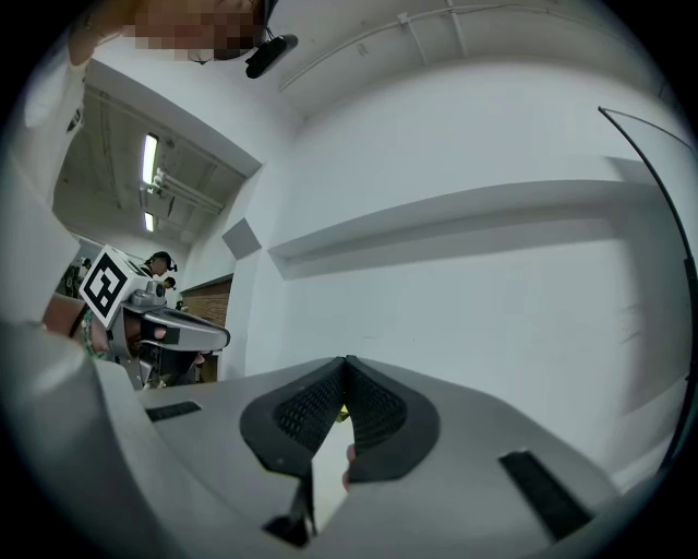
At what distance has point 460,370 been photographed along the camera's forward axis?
0.429 m

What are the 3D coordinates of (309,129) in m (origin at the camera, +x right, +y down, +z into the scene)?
(-0.398, -1.415, 1.253)

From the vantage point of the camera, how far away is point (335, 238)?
0.774 meters

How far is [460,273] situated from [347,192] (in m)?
0.557

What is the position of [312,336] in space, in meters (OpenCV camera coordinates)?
(-0.186, 0.298, 0.770)

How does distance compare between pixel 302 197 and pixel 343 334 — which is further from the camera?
pixel 302 197

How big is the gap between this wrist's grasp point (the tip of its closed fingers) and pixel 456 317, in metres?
0.527

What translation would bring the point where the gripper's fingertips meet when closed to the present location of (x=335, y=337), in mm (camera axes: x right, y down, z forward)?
(-60, 222, 599)

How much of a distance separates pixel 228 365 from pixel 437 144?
1.557m

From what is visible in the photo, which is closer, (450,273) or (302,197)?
(450,273)

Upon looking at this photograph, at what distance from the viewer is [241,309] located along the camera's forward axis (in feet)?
2.777

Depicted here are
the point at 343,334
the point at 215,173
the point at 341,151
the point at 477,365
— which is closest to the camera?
the point at 477,365

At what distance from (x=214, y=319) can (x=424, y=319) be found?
7.219ft

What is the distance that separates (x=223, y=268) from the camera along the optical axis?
1.433 metres

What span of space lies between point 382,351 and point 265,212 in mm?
993

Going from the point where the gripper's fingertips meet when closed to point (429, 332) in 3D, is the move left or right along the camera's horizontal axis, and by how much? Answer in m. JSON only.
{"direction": "right", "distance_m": 0.277}

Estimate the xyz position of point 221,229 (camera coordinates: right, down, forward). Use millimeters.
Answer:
(-1812, -652, 1934)

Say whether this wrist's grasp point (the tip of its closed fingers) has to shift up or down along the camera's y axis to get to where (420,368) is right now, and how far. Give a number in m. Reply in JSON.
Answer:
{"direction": "down", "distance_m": 0.265}

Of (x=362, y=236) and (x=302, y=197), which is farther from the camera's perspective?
(x=302, y=197)

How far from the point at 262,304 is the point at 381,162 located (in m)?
0.924

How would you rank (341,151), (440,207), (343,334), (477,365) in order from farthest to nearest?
(341,151) → (343,334) → (440,207) → (477,365)

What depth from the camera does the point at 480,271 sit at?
474 millimetres

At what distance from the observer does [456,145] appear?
1.505 feet

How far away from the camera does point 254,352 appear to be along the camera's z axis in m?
0.755

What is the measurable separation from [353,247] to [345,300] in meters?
0.257

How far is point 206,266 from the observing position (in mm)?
1913

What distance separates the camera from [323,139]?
99.4 cm
